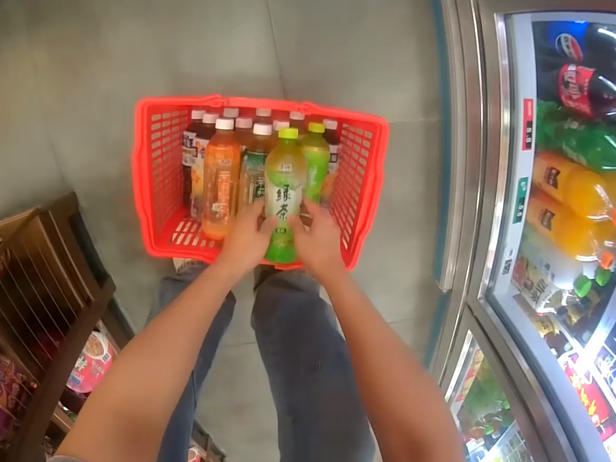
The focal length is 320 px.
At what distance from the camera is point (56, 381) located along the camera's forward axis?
1.540ft

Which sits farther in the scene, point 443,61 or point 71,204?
point 71,204

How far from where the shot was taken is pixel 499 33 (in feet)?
1.298

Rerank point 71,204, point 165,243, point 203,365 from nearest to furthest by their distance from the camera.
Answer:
point 203,365, point 165,243, point 71,204

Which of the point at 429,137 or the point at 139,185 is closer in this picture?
the point at 139,185

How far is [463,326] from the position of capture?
74.2 cm

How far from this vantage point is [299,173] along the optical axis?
502 mm

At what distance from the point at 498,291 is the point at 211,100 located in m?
0.717

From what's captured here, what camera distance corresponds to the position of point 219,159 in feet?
1.665

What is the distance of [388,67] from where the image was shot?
62.8 centimetres

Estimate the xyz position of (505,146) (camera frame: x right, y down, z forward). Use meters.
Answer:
(0.362, -0.158, 0.493)

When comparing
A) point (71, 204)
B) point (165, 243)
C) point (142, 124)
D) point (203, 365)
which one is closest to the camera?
point (142, 124)

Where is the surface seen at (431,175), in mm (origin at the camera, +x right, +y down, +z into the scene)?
(305, -139, 740)

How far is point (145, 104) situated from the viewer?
433mm

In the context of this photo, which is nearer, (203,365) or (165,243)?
(203,365)

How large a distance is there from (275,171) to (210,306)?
228mm

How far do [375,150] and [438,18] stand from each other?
1.218 feet

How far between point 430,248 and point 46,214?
3.259 feet

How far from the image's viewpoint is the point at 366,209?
0.536m

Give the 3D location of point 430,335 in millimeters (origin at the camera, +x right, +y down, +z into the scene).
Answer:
(426, 350, 1001)

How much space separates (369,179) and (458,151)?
0.270 meters

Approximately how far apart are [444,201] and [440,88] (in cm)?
26.6

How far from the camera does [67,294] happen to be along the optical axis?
0.597 metres
